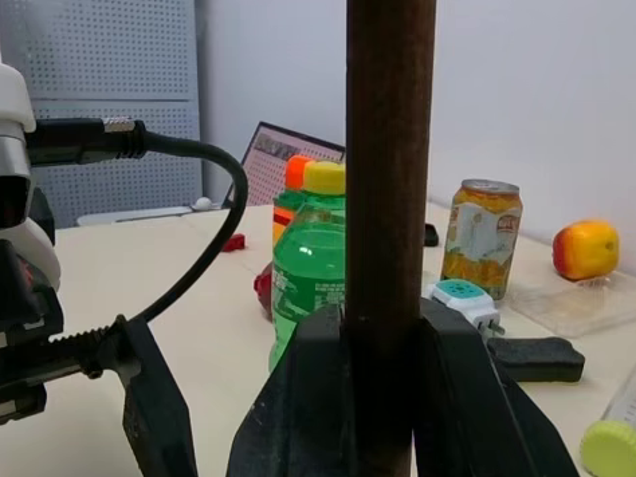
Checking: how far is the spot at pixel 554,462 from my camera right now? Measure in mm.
60
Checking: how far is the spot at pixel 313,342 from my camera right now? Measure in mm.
77
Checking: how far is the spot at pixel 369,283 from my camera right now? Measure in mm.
79
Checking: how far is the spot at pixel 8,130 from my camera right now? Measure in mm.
119
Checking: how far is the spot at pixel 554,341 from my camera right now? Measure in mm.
408
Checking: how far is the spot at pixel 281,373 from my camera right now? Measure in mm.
73
